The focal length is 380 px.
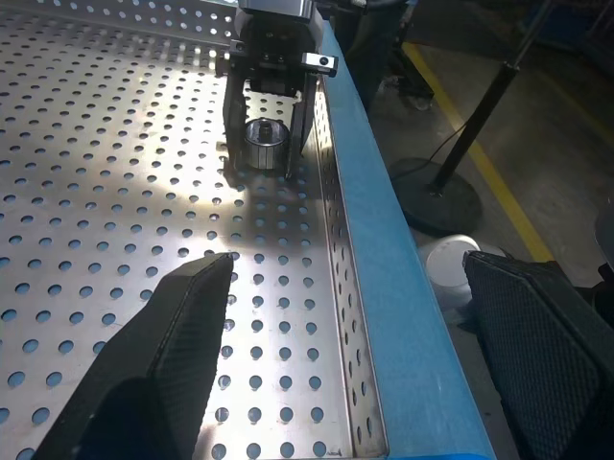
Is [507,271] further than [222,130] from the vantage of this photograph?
No

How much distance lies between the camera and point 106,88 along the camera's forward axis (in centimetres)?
30.4

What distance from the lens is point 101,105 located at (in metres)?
0.289

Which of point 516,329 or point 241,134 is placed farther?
point 241,134

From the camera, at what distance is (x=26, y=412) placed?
156 mm

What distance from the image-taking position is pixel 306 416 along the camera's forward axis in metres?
0.173

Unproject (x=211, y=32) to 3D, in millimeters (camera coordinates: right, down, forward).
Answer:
(-98, -208, 387)

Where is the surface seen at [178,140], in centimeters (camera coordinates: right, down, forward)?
(-9.5, -6.9, 28.1)

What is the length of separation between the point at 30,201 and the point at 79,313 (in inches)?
3.33

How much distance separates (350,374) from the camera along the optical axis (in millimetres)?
181

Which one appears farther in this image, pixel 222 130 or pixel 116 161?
pixel 222 130

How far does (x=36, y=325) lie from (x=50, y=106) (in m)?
0.180

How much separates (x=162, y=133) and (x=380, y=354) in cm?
21.9

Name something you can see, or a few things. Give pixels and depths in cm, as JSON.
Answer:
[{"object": "roller", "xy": [264, 143], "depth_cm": 26.8}]

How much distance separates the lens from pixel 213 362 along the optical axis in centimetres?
8.5

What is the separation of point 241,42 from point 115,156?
115mm

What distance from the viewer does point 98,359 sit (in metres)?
0.063

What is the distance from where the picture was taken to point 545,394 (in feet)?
0.224
